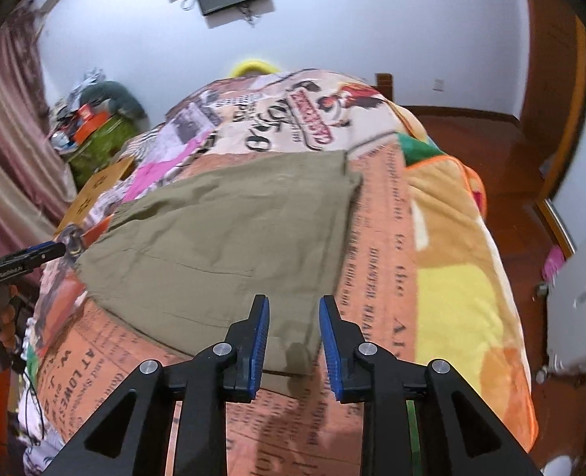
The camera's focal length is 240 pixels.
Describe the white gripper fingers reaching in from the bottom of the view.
The gripper fingers at the bottom are black, not white, and have small round screw heads along them.
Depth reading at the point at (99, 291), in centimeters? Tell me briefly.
Close to 20.3 cm.
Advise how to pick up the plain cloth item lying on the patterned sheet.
Pinch a loose edge of the cloth gently and lift slowly so the patterned sheet underneath isn't pulled up with it.
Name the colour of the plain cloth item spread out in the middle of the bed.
It is olive green or khaki.
